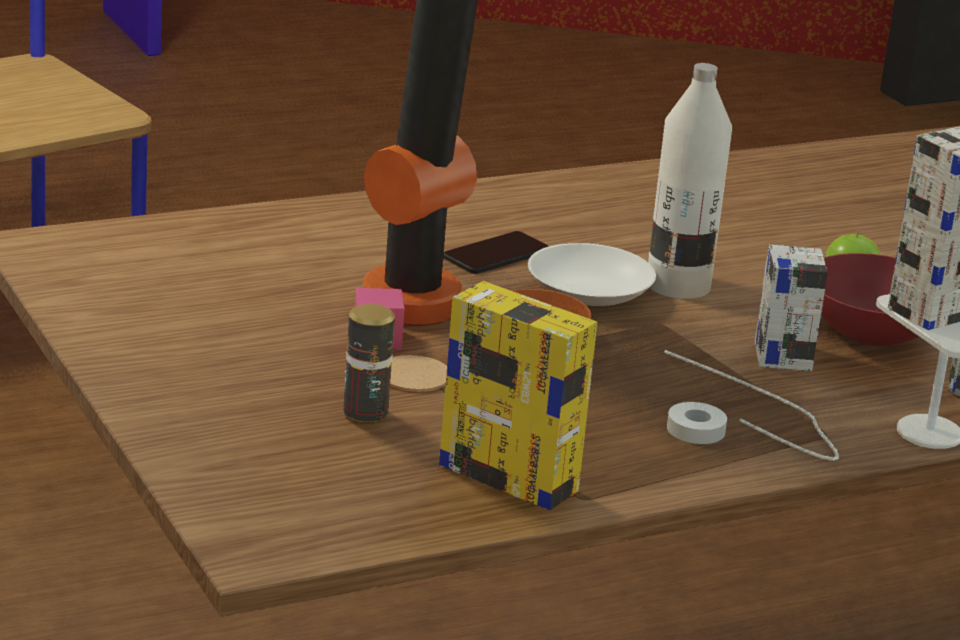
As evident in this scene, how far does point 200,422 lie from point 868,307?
949 millimetres

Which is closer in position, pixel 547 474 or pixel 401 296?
pixel 547 474

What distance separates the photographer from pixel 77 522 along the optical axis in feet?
12.458

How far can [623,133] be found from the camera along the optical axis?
563.8 centimetres

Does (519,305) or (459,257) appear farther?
(459,257)

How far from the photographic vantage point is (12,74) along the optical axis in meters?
4.351

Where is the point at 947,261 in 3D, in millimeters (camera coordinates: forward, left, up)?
(2662, -537, 67)

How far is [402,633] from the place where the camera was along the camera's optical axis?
3576 mm

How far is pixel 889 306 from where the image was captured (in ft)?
8.978

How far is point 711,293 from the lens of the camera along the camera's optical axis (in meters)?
3.118

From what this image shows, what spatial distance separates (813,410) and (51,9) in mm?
3775

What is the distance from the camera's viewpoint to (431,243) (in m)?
2.936

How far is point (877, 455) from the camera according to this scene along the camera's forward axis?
2735 millimetres

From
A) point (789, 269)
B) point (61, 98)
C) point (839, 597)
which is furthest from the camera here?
point (61, 98)

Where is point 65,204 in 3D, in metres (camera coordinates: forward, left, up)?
(4.977, 0.890, 0.248)

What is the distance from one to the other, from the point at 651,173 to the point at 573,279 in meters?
0.441

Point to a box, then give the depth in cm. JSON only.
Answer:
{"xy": [517, 394], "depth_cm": 252.7}

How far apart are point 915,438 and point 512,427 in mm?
531
